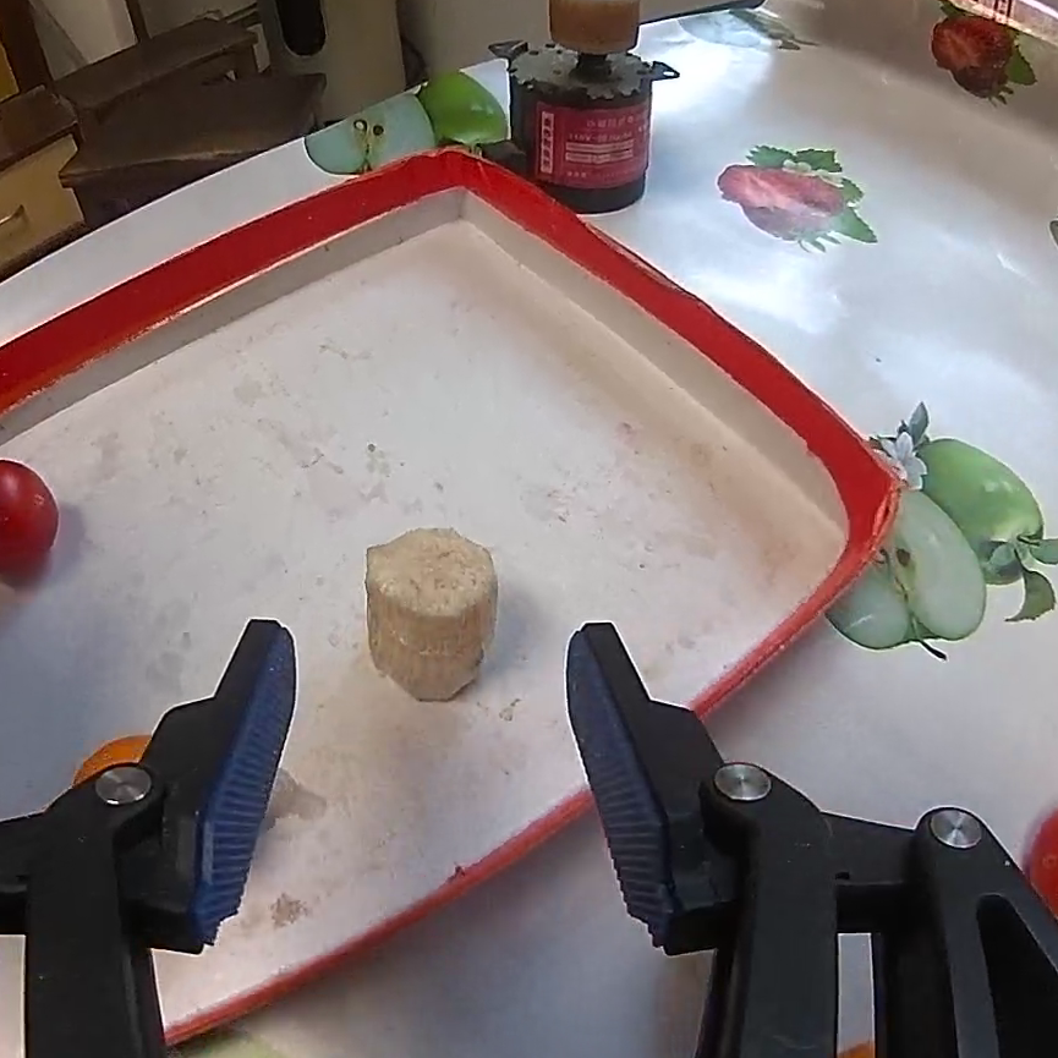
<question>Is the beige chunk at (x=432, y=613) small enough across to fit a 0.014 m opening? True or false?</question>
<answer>False.</answer>
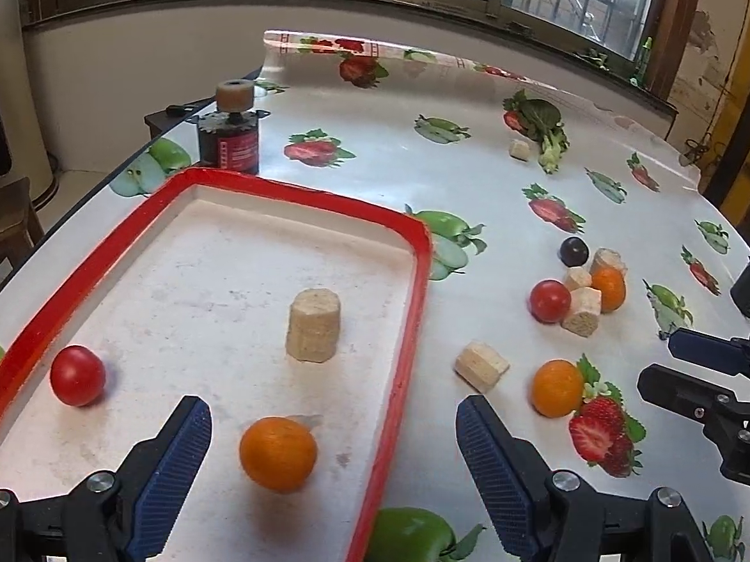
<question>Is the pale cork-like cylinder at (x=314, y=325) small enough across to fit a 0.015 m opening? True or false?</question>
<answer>False.</answer>
